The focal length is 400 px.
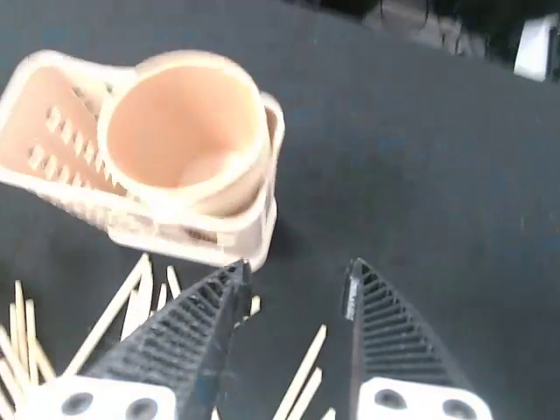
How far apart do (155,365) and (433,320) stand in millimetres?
294

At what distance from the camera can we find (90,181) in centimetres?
29.0

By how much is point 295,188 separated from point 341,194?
4.2 cm

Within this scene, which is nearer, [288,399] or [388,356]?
[388,356]

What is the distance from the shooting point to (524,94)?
38.3 centimetres

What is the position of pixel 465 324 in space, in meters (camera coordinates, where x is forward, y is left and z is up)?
(0.326, -0.155, -0.098)

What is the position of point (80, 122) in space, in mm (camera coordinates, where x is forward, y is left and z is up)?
(263, 129, 54)

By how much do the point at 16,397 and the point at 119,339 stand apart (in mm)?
93

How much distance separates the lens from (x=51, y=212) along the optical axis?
358 millimetres

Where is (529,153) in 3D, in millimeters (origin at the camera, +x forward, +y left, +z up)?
(366, -233, 46)

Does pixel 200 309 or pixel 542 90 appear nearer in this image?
pixel 200 309

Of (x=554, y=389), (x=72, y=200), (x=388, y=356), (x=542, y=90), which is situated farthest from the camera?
(x=542, y=90)

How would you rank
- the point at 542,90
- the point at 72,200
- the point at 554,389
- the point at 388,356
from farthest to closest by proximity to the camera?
the point at 542,90 > the point at 554,389 > the point at 72,200 > the point at 388,356

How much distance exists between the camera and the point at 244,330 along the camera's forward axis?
32.8 cm

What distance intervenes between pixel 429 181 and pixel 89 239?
30.6 cm

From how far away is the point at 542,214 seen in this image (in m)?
0.349

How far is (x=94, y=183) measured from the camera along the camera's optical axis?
29.5cm

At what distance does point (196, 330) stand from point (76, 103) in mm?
214

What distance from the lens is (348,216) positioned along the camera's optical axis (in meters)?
0.350

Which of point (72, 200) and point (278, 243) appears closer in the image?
point (72, 200)

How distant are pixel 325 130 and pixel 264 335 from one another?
19.1 cm

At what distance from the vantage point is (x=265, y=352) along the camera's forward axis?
0.324 meters

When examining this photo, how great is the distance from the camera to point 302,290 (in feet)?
1.098
